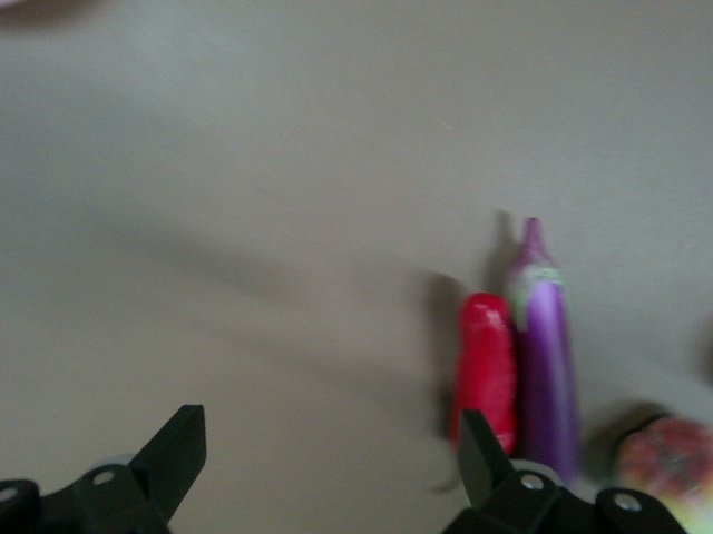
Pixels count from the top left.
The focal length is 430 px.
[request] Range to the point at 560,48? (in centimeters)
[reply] around 27.3 centimeters
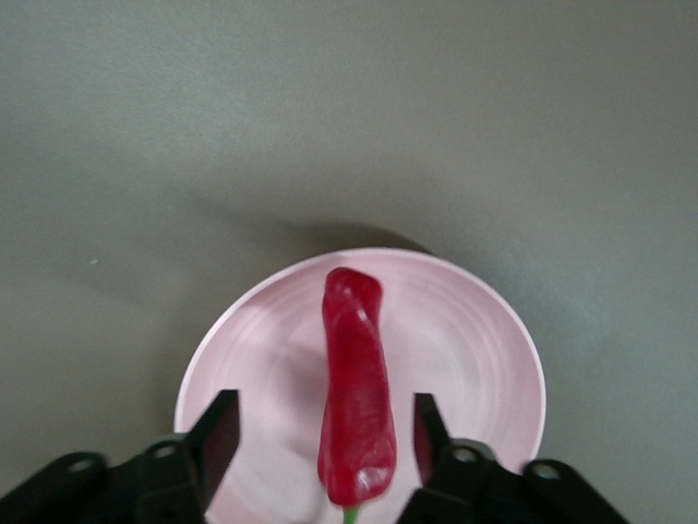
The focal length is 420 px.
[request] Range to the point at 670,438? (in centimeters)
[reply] around 28.4 centimeters
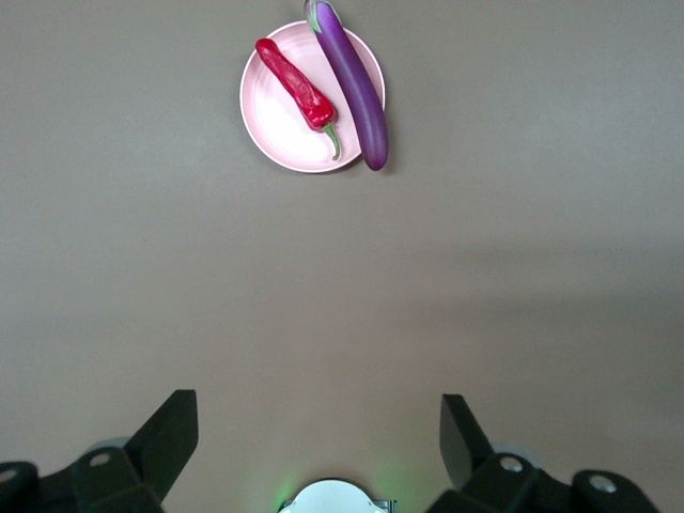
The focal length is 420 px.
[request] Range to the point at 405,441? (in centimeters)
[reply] around 67.5 centimeters
